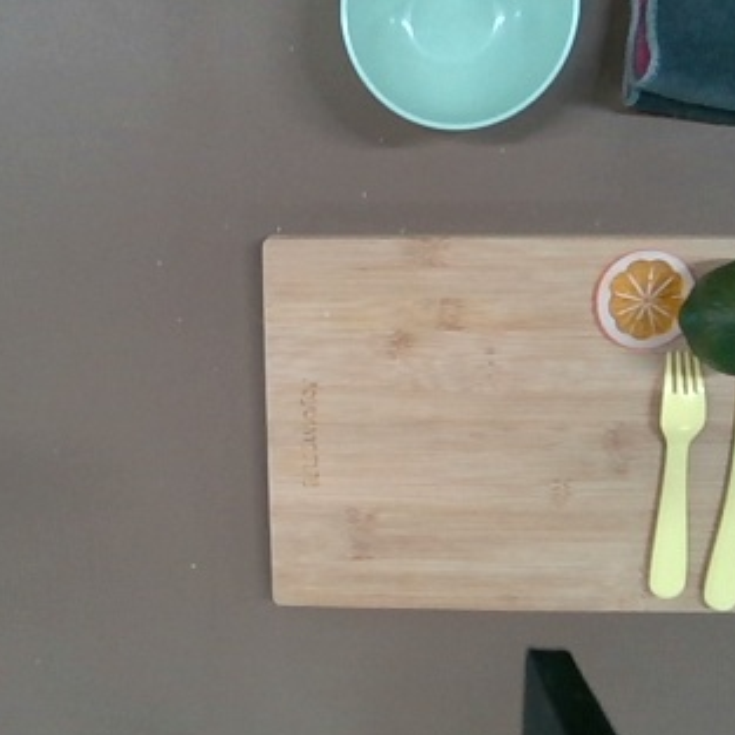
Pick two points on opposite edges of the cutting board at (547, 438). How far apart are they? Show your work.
True size ~ 24.0 cm
Opposite edges: (546, 610), (549, 237)
Size in pixels = sqrt((549 - 546)**2 + (610 - 237)**2) = 373 px
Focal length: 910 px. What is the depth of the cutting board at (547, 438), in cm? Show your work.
Distance from the camera = focal length * true size / size in pixels = 910 * 24.0 / 373 = 58.6 cm
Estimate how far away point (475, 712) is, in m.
0.616
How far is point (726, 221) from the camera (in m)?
0.529
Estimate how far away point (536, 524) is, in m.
0.567
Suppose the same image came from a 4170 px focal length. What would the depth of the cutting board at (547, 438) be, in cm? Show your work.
Distance from the camera = focal length * true size / size in pixels = 4170 * 24.0 / 373 = 268.3 cm
